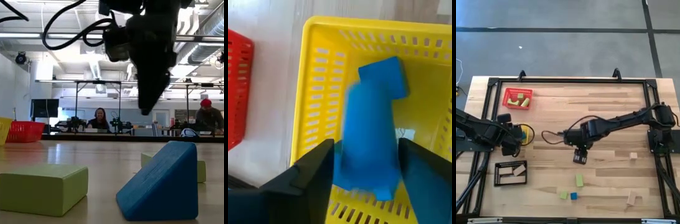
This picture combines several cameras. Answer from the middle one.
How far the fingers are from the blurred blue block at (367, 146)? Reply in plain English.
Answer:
The blurred blue block at (367, 146) is 1.2 cm away.
